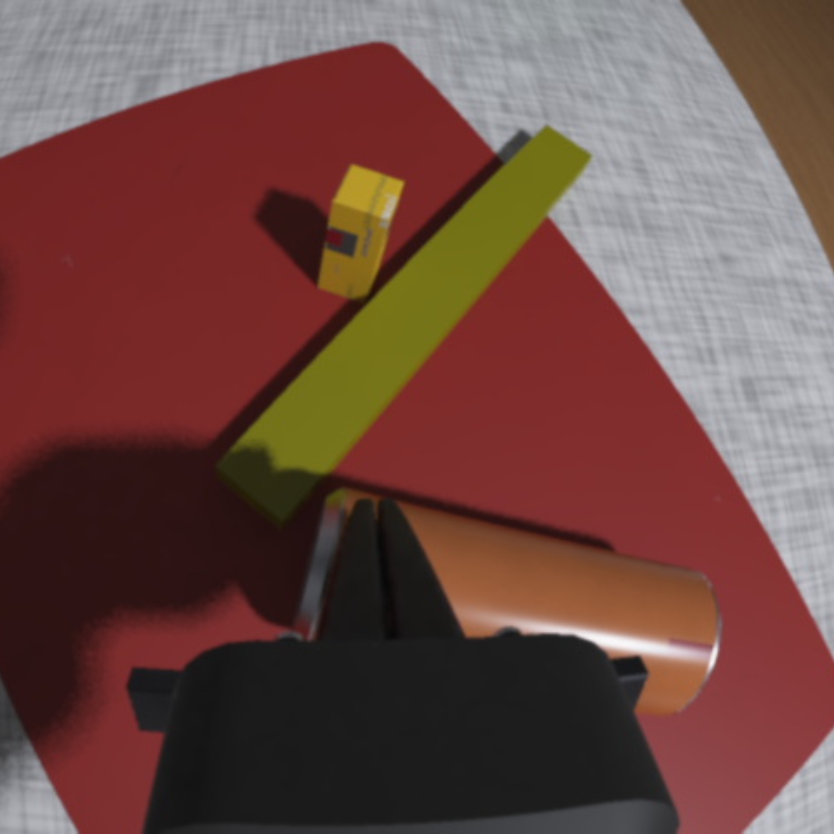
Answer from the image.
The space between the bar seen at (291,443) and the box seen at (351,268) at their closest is 0.5 cm.
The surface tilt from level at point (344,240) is 90 degrees.
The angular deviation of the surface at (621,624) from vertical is 85 degrees.
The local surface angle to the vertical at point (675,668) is 62 degrees.
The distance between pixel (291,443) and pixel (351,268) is 7.3 cm.
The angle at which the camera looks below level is 64 degrees.
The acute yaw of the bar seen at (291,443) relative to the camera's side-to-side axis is 54 degrees.
